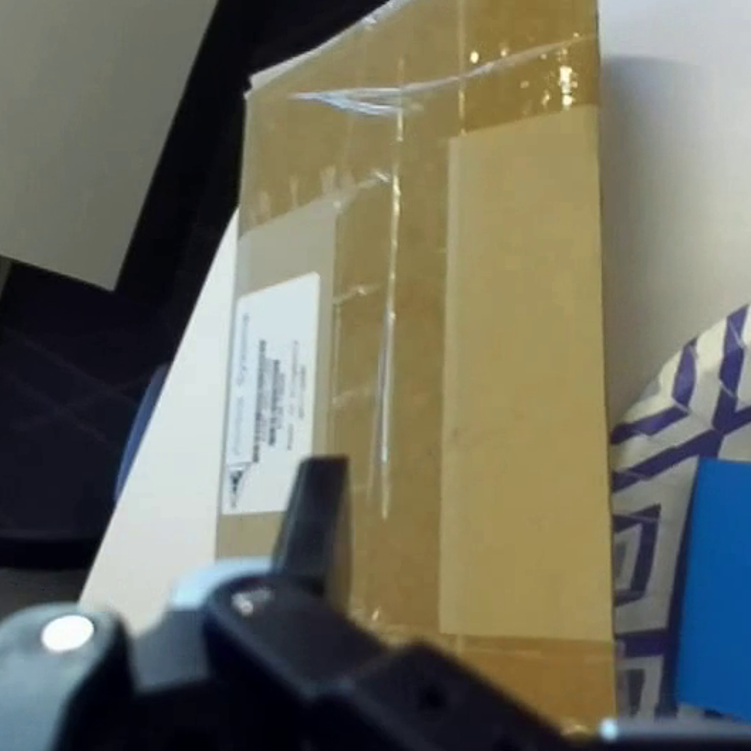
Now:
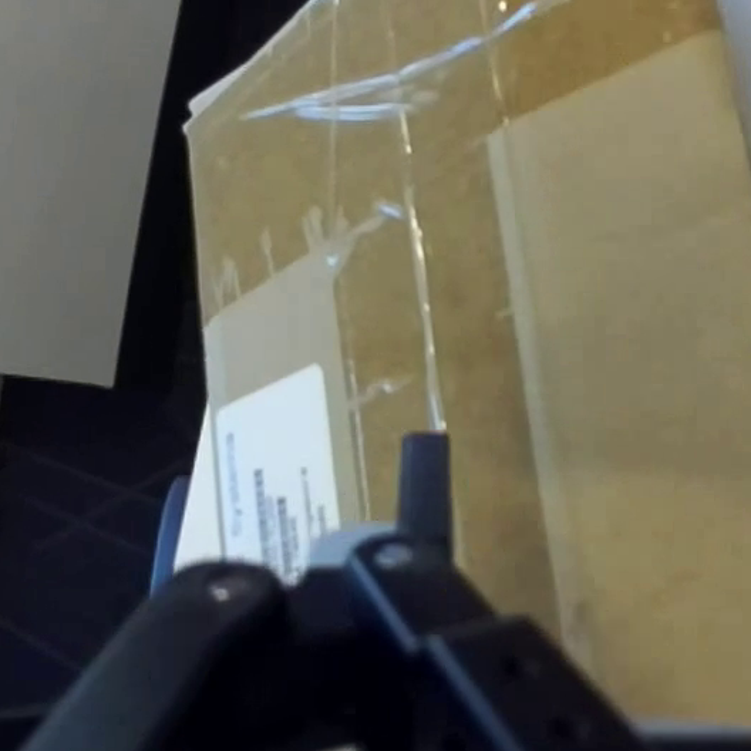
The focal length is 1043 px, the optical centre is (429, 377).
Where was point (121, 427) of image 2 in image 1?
[113, 330]
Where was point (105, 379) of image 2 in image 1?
[108, 282]
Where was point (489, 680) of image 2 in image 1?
on the gripper
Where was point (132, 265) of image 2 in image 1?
[151, 180]
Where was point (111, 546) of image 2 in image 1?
[86, 437]
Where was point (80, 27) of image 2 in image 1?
out of view
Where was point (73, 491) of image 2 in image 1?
[59, 380]
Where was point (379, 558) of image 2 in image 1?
on the gripper
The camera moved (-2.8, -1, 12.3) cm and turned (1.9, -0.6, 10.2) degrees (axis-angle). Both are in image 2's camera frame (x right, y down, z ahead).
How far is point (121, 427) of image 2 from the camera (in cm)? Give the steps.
In image 1: (113, 330)
Lens distortion: small
Without the rotation = (113, 330) rotated by (-1.9, 0.6, -10.2) degrees = (125, 420)
Disparity in y = 420 − 427 = -7 px, too small to triangulate
Depth by eye ≈ 177.9 cm
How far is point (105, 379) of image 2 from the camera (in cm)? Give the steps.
In image 1: (108, 282)
Lens distortion: small
Without the rotation = (108, 282) rotated by (-1.9, 0.6, -10.2) degrees = (112, 374)
Disparity in x = 112 − 105 = 7 px, too small to triangulate
Depth by eye ≈ 158.3 cm
